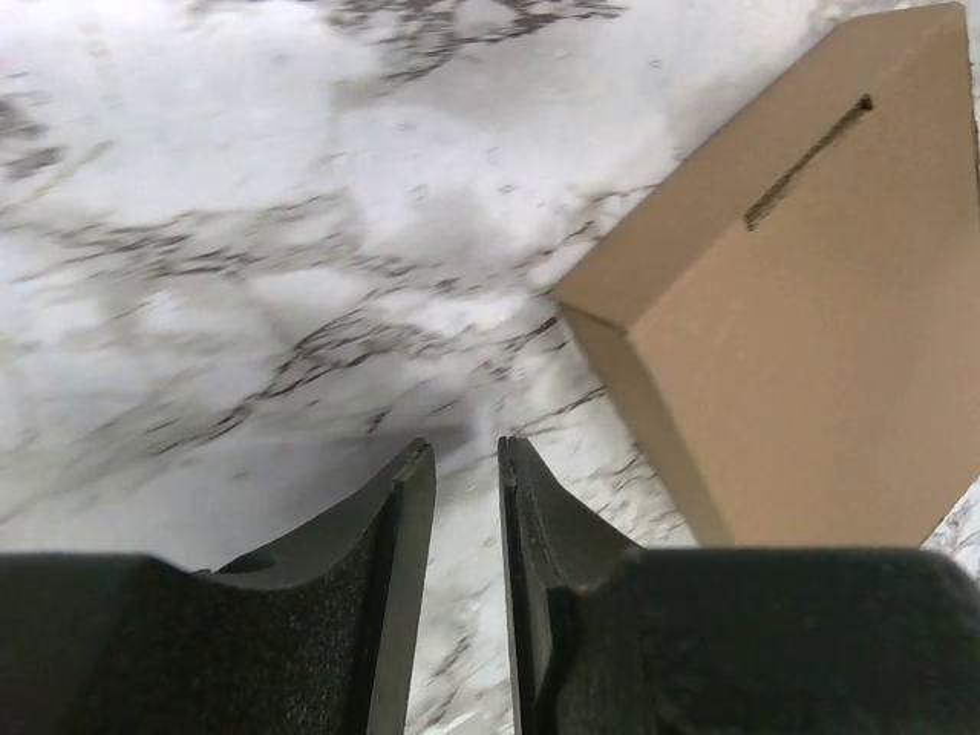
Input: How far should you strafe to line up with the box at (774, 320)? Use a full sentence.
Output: To be in line with the box, the fingertips should slide 8.1 centimetres to the right.
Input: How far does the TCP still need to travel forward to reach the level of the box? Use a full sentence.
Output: Along where the gripper points, the separation between its tips and the box is 3.0 centimetres.
